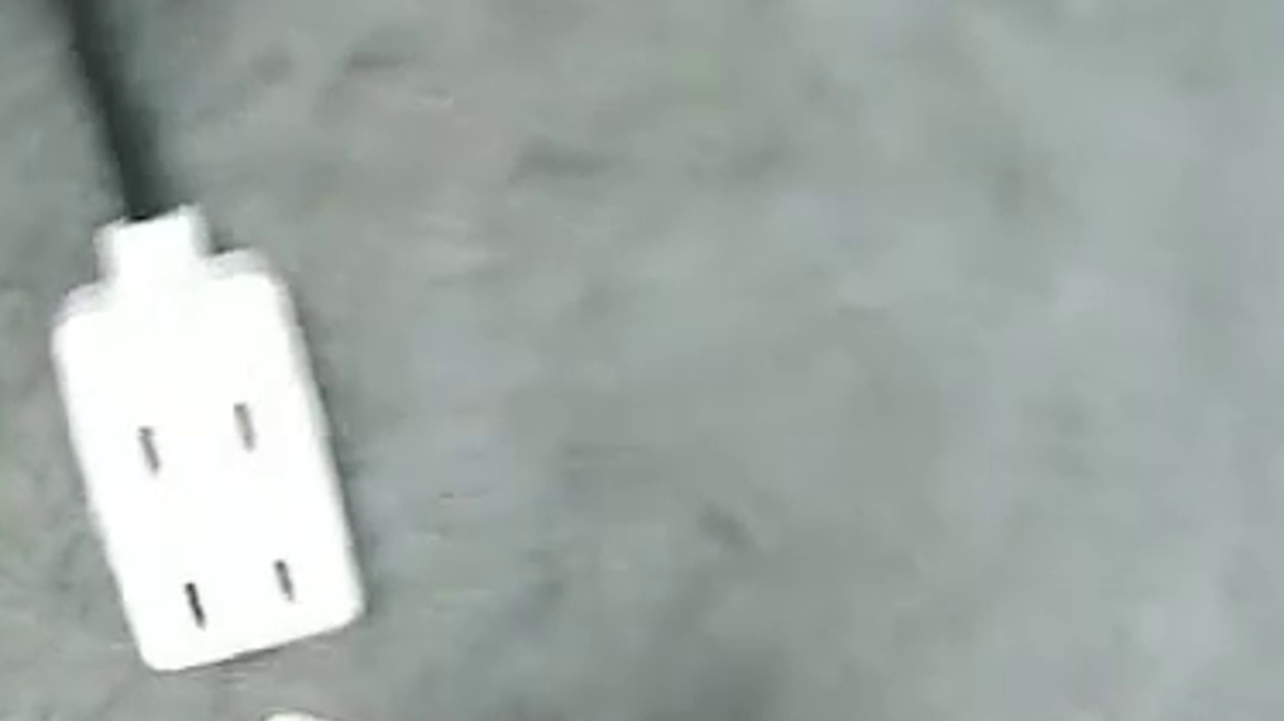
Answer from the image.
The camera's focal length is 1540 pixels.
true width of the plug at pixel (183, 358) - 1.2 inches
max dimension of the plug at pixel (183, 358) - 2.2 inches
camera range to the plug at pixel (183, 358) - 7.4 inches
